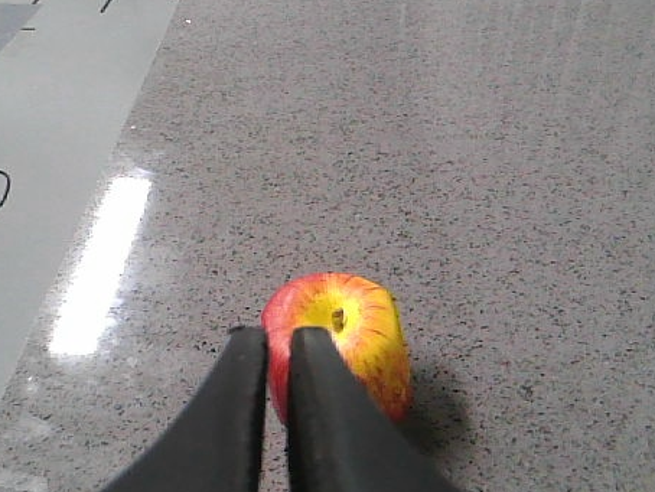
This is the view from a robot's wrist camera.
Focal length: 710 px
Straight-line range from the fingertips to the apple at 346,303: 19 cm.
